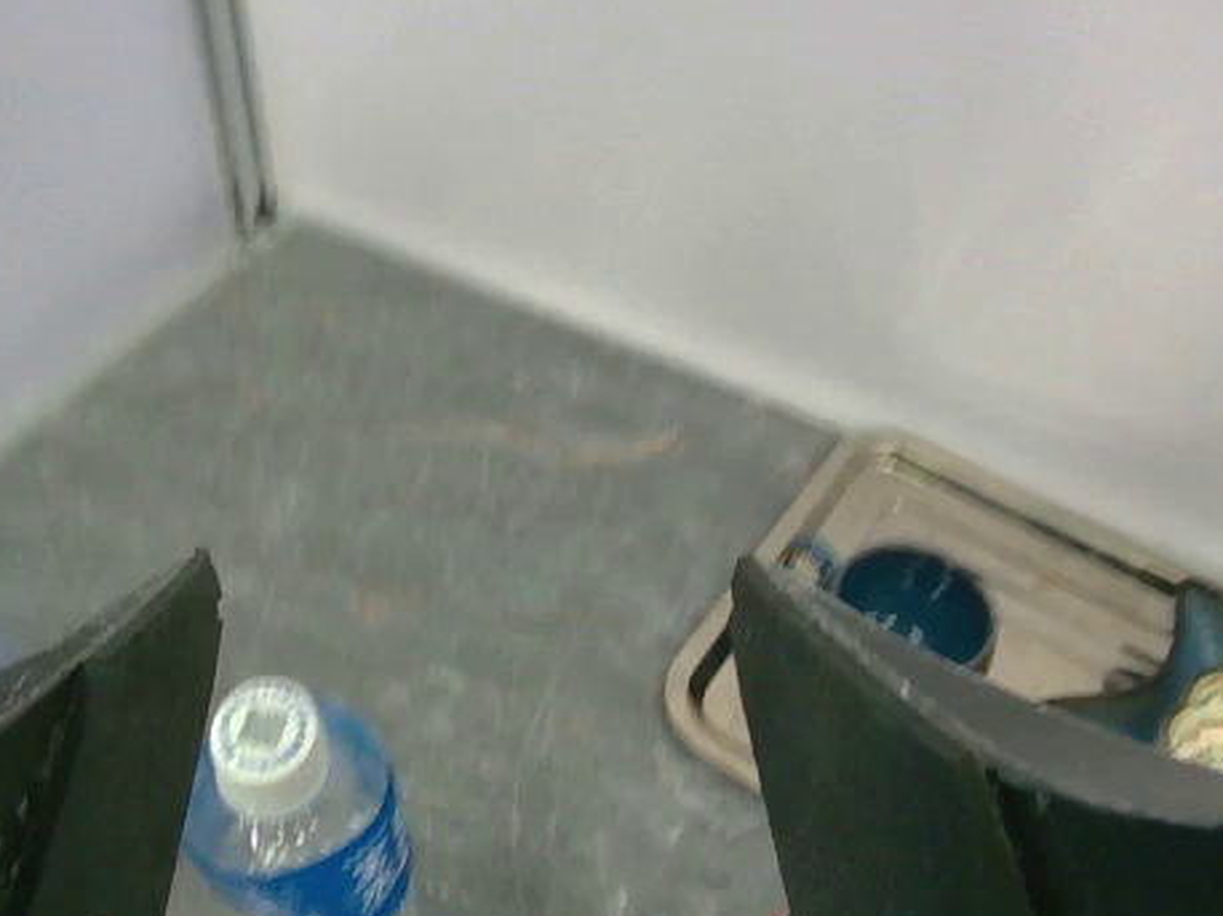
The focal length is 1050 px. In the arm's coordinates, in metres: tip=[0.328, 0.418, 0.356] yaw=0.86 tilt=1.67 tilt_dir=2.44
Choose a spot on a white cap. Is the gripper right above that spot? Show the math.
White cap: at (268, 746)
Where the gripper would land: below the image
Gap right in the image ≈ -0.053 m
Gap up in the image ≈ 0.049 m
Image right, in the arm's axes = (cos(yaw), sin(yaw)) = (cos(0.86), sin(0.86)) = (0.652, 0.758)
Image up, in the arm's axes = (-sin(yaw), cos(yaw)) = (-0.758, 0.652)
Move = gap right * image right + gap up * image up = -0.053 * (0.652, 0.758) + 0.049 * (-0.758, 0.652) = (-0.072, -0.008) m
Target = tip + move = (0.328, 0.418) + (-0.072, -0.008) = (0.256, 0.410) m
Length of the move = sqrt((-0.072)^2 + (-0.008)^2) = 0.072 m
Lined up (within 0.02 m)? 0.072 >= 0.02, so no
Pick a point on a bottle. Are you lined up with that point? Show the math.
Bottle: at (292, 829)
Where the gripper would land: below the image
Gap right in the image ≈ -0.049 m
Gap up in the image ≈ 0.040 m
Image right, in the arm's axes = (cos(yaw), sin(yaw)) = (cos(0.86), sin(0.86)) = (0.652, 0.758)
Image up, in the arm's axes = (-sin(yaw), cos(yaw)) = (-0.758, 0.652)
Move = gap right * image right + gap up * image up = -0.049 * (0.652, 0.758) + 0.040 * (-0.758, 0.652) = (-0.062, -0.011) m
Target = tip + move = (0.328, 0.418) + (-0.062, -0.011) = (0.266, 0.407) m
Length of the move = sqrt((-0.062)^2 + (-0.011)^2) = 0.063 m
Lined up (within 0.02 m)? 0.063 >= 0.02, so no
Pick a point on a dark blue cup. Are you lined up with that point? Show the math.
Dark blue cup: at (909, 588)
Where the gripper would land: below the image
Gap right in the image ≈ 0.211 m
Gap up in the image ≈ 0.220 m
Image right, in the arm's axes = (cos(yaw), sin(yaw)) = (cos(0.86), sin(0.86)) = (0.652, 0.758)
Image up, in the arm's axes = (-sin(yaw), cos(yaw)) = (-0.758, 0.652)
Move = gap right * image right + gap up * image up = 0.211 * (0.652, 0.758) + 0.220 * (-0.758, 0.652) = (-0.029, 0.303) m
Target = tip + move = (0.328, 0.418) + (-0.029, 0.303) = (0.299, 0.721) m
Length of the move = sqrt((-0.029)^2 + 0.303^2) = 0.304 m
Lined up (within 0.02 m)? 0.304 >= 0.02, so no
